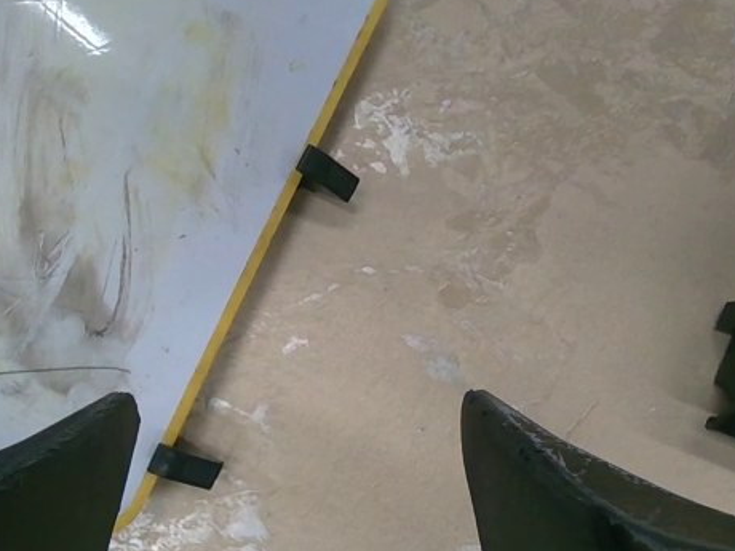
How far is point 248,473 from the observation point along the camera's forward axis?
295 millimetres

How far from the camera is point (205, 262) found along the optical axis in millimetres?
270

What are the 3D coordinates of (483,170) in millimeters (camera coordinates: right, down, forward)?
(58, -53, 320)

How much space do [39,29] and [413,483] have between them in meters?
0.250

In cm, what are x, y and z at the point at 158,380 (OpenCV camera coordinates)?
(-9.1, 4.6, 26.4)

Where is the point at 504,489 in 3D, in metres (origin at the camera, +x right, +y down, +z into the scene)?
(0.025, 0.039, 0.114)

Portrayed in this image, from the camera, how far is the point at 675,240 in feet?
1.043

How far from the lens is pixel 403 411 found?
0.989 ft

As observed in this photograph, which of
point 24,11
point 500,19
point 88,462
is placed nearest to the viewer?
point 88,462

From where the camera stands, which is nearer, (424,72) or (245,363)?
(245,363)

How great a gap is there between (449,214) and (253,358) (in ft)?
0.397

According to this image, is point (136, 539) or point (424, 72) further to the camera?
point (424, 72)

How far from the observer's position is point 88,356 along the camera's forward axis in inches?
9.70

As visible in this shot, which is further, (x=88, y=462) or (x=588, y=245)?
(x=588, y=245)

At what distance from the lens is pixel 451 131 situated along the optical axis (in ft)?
1.056

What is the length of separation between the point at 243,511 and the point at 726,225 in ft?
0.910

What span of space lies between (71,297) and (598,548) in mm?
222

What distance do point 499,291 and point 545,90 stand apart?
107 mm

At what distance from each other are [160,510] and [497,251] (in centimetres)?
20.8

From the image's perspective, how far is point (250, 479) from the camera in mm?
295

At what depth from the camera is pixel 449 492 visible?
29.7cm

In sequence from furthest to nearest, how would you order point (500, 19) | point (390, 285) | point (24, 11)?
point (500, 19)
point (390, 285)
point (24, 11)

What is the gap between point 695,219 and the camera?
320 millimetres
